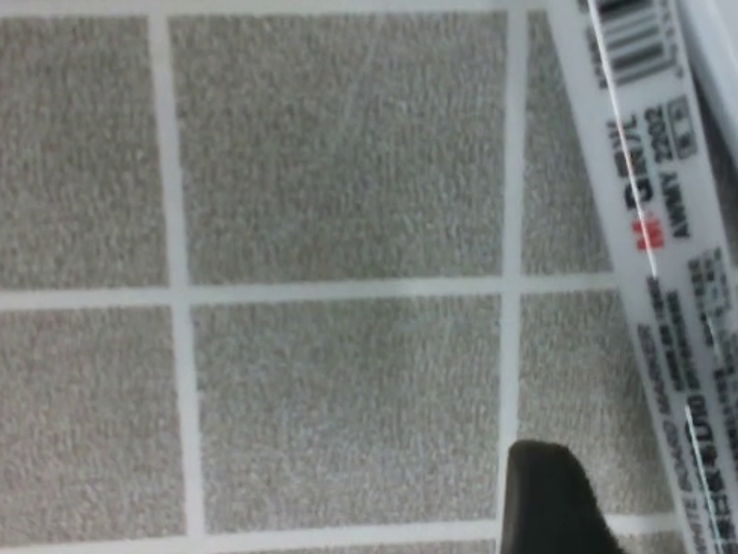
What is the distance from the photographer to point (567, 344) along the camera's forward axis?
13.7 cm

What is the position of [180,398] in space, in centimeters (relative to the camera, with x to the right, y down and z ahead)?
(-2.8, 1.8, 13.4)

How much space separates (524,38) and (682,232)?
0.113ft

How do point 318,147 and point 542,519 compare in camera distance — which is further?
point 318,147

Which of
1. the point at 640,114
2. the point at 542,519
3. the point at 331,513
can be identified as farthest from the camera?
the point at 331,513

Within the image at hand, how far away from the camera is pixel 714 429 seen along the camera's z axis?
4.95 inches

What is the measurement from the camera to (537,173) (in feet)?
0.433

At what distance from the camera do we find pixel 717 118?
12.3cm

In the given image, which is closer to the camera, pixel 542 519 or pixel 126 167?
pixel 542 519

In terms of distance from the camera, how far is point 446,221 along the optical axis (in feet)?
0.434

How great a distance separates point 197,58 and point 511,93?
1.71 inches

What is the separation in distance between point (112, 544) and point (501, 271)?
7.1 centimetres

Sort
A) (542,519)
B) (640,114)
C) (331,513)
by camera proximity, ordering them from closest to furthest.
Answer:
(542,519) → (640,114) → (331,513)

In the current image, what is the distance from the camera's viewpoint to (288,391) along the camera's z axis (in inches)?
5.32

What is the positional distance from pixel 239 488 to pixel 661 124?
79 millimetres

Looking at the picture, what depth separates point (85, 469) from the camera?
135 millimetres

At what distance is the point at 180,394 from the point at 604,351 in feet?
0.208

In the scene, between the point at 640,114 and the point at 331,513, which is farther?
the point at 331,513

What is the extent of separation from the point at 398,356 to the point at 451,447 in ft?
0.055

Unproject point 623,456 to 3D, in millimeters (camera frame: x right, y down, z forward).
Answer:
(39, 28, 141)

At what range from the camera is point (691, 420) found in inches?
4.96

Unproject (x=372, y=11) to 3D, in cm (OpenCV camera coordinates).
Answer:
(0.1, -3.6, 12.6)

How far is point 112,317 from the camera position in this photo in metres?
0.131
